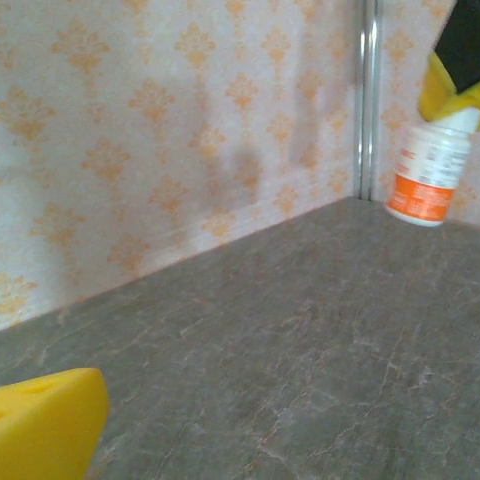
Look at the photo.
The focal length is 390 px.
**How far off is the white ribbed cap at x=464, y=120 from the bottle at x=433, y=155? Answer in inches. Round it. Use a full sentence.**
The white ribbed cap at x=464, y=120 lies at a distance from the bottle at x=433, y=155 of about 1 inch.

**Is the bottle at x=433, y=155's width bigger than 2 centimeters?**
Yes.

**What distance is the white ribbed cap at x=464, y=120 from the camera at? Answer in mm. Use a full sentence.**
The white ribbed cap at x=464, y=120 appears at a camera distance of 242 millimeters.

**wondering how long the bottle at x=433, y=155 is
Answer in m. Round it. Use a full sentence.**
At its longest, the bottle at x=433, y=155 measures roughly 0.07 meters.

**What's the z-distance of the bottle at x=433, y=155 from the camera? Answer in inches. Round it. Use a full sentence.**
The camera sees the bottle at x=433, y=155 at a depth of 10 inches.

